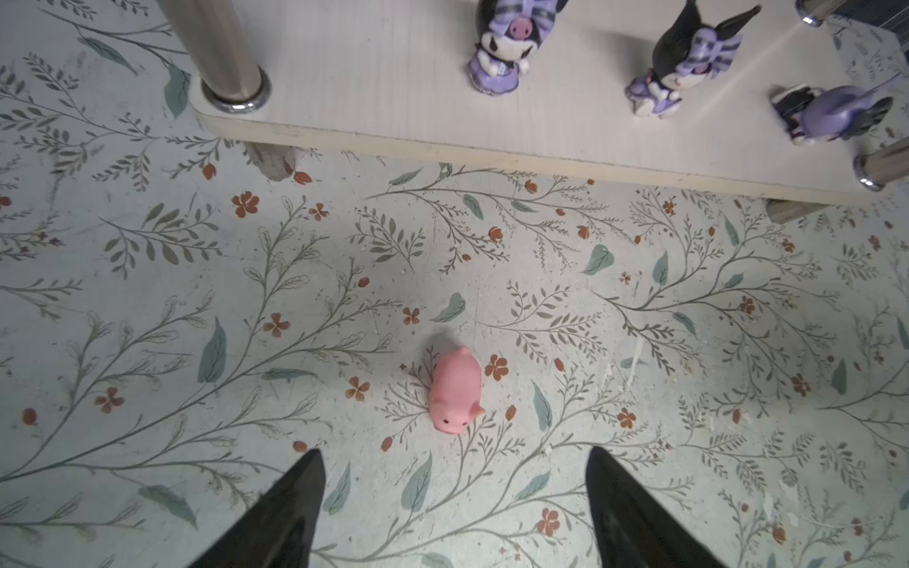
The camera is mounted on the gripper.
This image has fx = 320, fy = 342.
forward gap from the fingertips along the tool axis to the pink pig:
8.1 centimeters.
